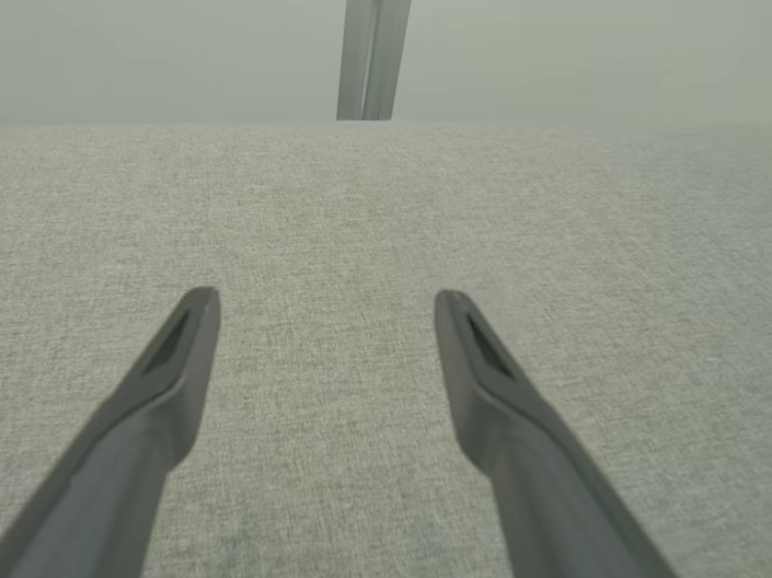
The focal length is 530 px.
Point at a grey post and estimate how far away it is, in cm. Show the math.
Position in the image: (379, 11)
Edges: (344, 4), (408, 14)
Size in pixels = sqrt((408 - 344)^2 + (14 - 4)^2) = 65 px
Physical size ≈ 7.8 cm
Depth = focal length * physical size / size in pixels = 530 * 7.8 / 65 = 63.6 cm
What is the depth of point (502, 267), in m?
0.24
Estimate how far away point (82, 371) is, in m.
0.18
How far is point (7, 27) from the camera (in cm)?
57.2
